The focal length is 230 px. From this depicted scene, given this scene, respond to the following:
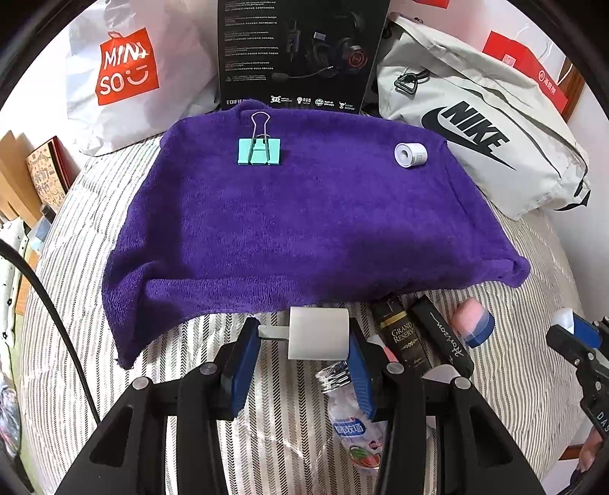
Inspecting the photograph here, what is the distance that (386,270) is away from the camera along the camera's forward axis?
17.5 cm

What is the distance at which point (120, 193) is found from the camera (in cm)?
19.7

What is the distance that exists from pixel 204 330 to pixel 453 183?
29.6 centimetres

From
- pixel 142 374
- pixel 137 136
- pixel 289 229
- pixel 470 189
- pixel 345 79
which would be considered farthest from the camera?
pixel 345 79

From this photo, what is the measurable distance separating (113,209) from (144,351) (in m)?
0.16

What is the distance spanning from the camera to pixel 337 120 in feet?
0.77

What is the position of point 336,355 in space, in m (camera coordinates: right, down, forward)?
(0.016, 0.042, 0.100)

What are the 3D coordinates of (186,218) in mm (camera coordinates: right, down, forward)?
(-97, -39, 180)

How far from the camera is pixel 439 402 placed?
2.45 inches

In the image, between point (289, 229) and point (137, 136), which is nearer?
point (289, 229)

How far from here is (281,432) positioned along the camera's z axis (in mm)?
119

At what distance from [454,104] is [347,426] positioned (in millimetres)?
362

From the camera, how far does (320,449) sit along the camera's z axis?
0.376 ft

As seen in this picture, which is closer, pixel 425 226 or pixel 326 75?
pixel 425 226

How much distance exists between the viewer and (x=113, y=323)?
95 mm

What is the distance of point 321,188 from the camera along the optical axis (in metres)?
0.21

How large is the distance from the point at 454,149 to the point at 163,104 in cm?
38.6

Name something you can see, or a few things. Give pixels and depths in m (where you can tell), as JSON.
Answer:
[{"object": "teal binder clip", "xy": [260, 150], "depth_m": 0.210}, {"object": "white plug adapter", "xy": [318, 338], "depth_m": 0.102}, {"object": "striped bedding", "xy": [95, 304]}, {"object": "small white roll", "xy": [410, 154], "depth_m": 0.225}, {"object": "purple towel", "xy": [304, 221], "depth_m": 0.189}]
